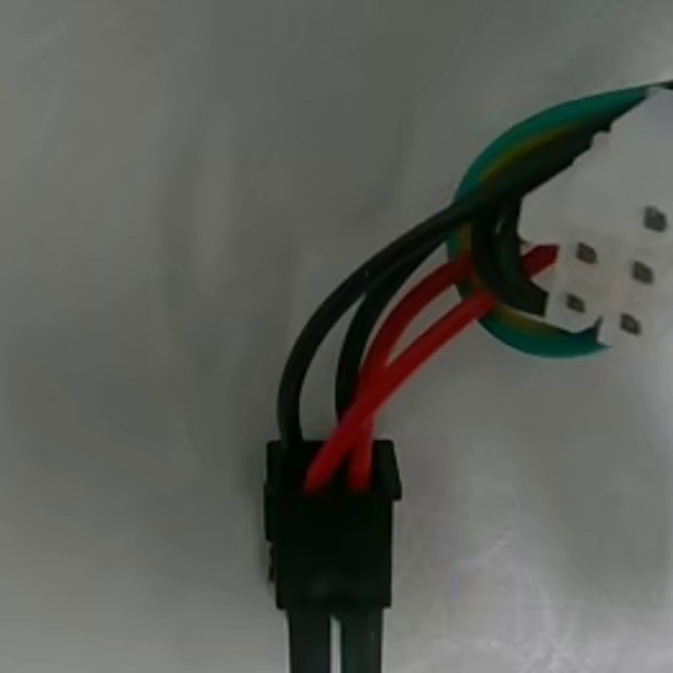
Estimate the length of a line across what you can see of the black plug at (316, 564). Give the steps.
Real size ≈ 1.2 cm
Opposite edges: (272, 564), (390, 564)
Size in pixels = 390 − 272 = 118 px
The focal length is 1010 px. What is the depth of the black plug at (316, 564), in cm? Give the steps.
Distance from the camera = focal length × real size ÷ size in pixels = 1010 × 1.2 ÷ 118 = 10.3 cm
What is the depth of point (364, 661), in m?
0.109
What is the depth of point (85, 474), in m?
0.114
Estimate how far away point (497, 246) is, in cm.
9.3
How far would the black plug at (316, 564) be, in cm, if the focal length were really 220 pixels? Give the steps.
Distance from the camera = focal length × real size ÷ size in pixels = 220 × 1.2 ÷ 118 = 2.2 cm
